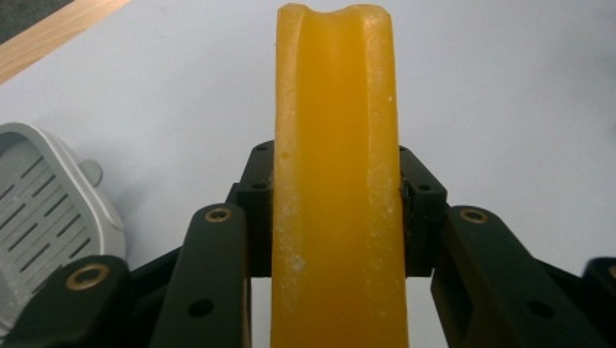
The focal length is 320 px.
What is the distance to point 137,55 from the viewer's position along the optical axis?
0.271 m

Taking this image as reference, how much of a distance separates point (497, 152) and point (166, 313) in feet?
0.861

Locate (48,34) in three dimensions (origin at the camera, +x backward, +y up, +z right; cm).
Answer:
(-28.9, 13.0, -23.9)

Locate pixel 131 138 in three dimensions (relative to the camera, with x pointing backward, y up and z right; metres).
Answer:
(-0.248, 0.028, -0.139)

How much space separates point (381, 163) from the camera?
0.082m

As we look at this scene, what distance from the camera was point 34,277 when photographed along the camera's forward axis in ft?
0.632

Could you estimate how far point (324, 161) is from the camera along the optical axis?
3.22 inches

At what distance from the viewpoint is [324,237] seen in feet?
0.254

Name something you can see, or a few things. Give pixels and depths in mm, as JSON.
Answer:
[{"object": "light grey plastic soap dish", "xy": [44, 210], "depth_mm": 197}]

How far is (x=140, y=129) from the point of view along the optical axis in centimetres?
25.0

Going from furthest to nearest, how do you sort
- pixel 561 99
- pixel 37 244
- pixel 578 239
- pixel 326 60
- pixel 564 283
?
pixel 561 99
pixel 578 239
pixel 37 244
pixel 326 60
pixel 564 283

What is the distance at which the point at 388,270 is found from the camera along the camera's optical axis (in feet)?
0.249

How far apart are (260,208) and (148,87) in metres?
0.230

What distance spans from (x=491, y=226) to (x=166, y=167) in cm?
22.7

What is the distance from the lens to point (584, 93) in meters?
0.262

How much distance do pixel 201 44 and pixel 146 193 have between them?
137 mm

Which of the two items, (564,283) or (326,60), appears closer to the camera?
(564,283)

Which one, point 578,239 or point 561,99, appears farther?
point 561,99
